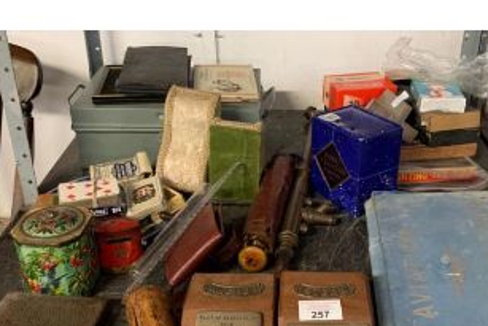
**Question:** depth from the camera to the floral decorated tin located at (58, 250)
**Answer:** 1.02 meters.

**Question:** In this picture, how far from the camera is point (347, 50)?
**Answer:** 1.62 meters.

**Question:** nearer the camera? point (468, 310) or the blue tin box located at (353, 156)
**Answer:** Point (468, 310).

